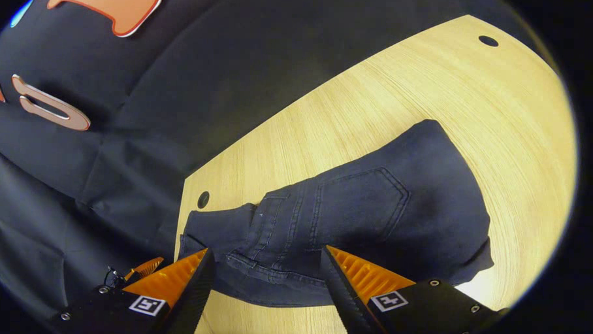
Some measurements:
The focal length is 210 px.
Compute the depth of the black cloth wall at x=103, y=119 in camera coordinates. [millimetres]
315
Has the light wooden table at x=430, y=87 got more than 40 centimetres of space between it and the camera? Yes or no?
no
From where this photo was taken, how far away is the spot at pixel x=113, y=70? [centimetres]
23.6
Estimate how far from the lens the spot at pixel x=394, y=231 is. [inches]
7.2
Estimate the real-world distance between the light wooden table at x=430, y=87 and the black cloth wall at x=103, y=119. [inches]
26.5
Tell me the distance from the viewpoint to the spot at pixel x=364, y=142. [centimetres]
30.9
